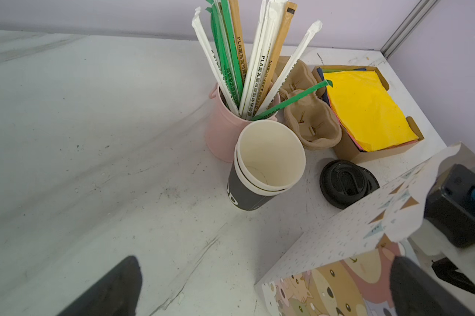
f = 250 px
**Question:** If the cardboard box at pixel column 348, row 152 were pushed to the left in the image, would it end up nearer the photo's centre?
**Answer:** yes

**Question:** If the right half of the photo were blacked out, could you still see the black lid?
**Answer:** no

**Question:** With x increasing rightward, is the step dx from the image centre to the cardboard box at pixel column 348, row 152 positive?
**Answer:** yes

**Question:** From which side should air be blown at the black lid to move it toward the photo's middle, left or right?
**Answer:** right

